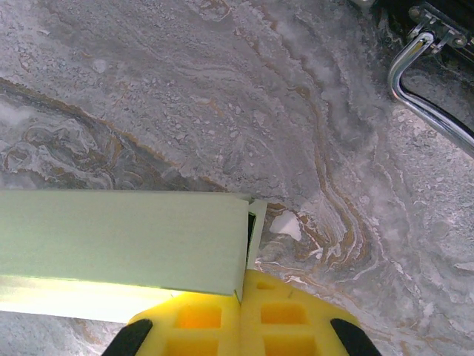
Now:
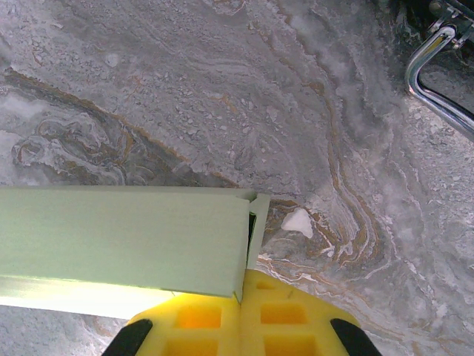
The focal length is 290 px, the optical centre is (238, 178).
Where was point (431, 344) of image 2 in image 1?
[419, 343]
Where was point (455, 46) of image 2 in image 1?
[434, 51]
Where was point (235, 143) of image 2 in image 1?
[223, 147]
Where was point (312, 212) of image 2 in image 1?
[300, 215]
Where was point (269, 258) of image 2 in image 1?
[259, 261]
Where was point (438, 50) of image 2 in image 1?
[418, 54]
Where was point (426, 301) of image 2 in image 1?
[413, 300]
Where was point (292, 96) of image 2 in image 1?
[279, 101]
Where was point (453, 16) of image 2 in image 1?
[431, 22]
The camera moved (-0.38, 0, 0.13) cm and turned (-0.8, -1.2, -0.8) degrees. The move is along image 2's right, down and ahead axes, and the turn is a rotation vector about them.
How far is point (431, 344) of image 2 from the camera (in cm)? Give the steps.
Match in image 1: (419, 343)
Lens distortion: small
Without the rotation = (419, 343) rotated by (0.8, 1.2, 0.8) degrees = (424, 342)
Disparity in x = 424 − 431 = -7 px, too small to triangulate
Estimated depth ≈ 18.3 cm
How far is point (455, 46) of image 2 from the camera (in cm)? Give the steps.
Match in image 1: (434, 51)
Lens distortion: small
Without the rotation = (434, 51) rotated by (0.8, 1.2, 0.8) degrees = (446, 47)
Disparity in x = 446 − 455 = -9 px, too small to triangulate
Estimated depth ≈ 15.4 cm
